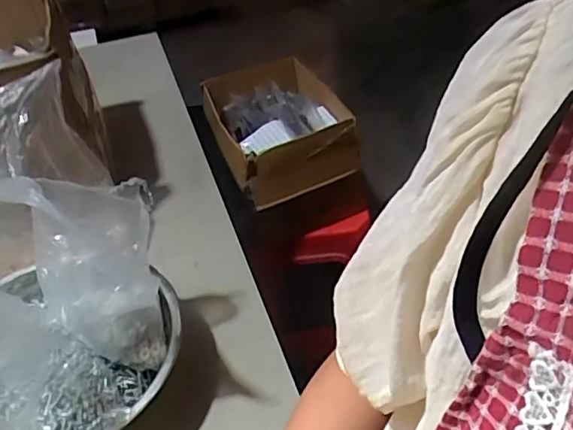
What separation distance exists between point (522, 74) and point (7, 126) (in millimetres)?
646

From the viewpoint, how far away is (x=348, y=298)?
36.7 centimetres

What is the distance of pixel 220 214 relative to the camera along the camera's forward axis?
2.830ft

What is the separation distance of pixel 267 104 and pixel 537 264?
4.076 feet

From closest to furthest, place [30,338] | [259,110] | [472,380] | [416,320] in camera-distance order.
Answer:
[472,380], [416,320], [30,338], [259,110]

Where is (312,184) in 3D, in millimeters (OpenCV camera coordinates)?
(53, -62, 1140)

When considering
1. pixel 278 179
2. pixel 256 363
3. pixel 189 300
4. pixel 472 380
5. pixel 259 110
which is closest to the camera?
pixel 472 380

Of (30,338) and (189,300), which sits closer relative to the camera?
(30,338)

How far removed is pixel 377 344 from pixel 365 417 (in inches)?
2.82

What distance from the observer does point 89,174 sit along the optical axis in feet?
2.508

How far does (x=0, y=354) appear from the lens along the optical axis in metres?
0.538

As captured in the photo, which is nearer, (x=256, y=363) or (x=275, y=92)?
(x=256, y=363)

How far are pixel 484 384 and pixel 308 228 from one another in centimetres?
99.7

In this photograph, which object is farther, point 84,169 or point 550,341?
point 84,169

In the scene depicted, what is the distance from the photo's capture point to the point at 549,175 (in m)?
0.214

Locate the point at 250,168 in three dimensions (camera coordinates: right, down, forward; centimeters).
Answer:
(-6.8, -8.9, 106.7)

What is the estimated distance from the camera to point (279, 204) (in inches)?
44.95

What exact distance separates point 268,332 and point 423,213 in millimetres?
417

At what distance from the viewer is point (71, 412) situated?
1.675ft

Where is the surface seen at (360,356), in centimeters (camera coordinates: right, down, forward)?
(4.6, 8.8, 35.0)

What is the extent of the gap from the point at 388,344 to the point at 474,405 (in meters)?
0.108

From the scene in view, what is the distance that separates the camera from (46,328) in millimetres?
557

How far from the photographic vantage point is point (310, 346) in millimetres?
1414
